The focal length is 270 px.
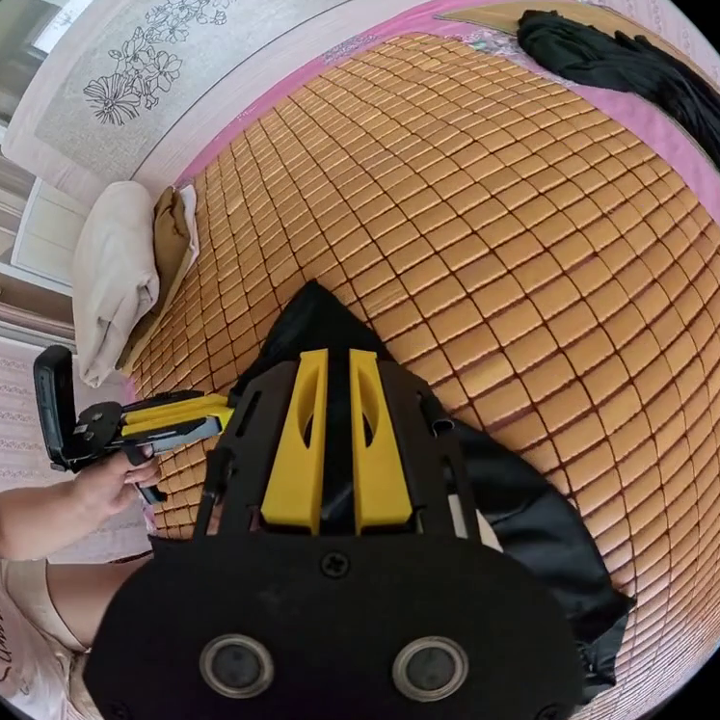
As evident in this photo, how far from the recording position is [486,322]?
6.69 inches

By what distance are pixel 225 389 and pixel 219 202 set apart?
296 mm

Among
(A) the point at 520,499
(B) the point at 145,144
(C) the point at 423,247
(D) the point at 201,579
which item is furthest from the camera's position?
(B) the point at 145,144

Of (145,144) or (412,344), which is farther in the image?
(145,144)

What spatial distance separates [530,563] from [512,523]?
3.2 cm

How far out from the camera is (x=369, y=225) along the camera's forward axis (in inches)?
8.71

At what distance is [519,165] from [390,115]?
17.2 cm

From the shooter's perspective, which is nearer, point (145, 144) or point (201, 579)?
point (201, 579)

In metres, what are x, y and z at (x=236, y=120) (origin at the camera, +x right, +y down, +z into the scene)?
(-0.254, -0.520, 0.408)

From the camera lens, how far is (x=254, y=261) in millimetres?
271

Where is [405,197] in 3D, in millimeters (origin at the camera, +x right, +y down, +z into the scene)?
(43, -143, 214)

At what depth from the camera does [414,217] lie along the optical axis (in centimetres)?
20.7

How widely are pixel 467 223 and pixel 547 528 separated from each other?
22.0cm

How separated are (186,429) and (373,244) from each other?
212 millimetres

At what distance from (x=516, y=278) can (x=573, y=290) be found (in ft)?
0.14

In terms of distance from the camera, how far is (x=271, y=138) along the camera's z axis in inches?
13.01

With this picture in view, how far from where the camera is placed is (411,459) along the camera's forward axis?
2.87 inches

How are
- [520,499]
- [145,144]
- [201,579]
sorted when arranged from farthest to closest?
[145,144] > [520,499] > [201,579]

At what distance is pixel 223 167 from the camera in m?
0.37

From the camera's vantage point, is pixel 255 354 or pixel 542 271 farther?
pixel 255 354

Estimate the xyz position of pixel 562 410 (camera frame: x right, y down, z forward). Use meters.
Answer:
(0.125, 0.031, 0.141)

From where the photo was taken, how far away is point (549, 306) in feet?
0.51

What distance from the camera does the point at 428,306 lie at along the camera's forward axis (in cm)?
18.7
